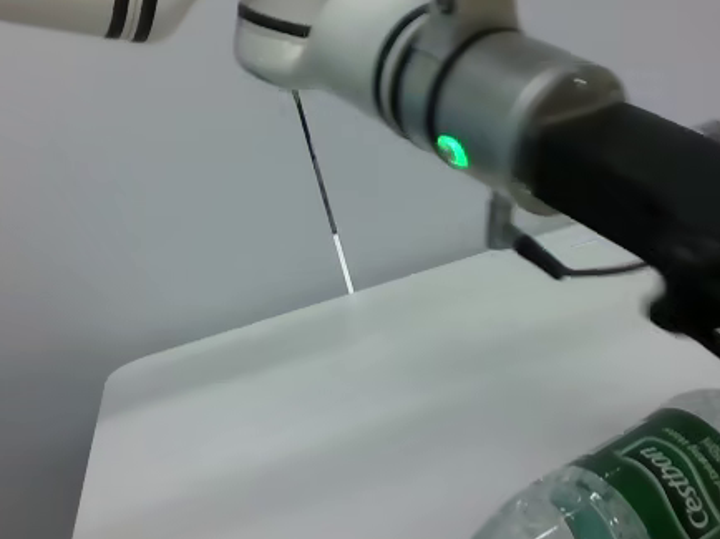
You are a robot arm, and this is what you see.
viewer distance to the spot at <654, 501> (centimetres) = 37
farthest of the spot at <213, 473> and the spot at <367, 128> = spot at <367, 128>
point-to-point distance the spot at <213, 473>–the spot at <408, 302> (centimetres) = 25
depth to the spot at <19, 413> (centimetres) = 87
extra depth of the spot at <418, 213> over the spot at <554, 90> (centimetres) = 49
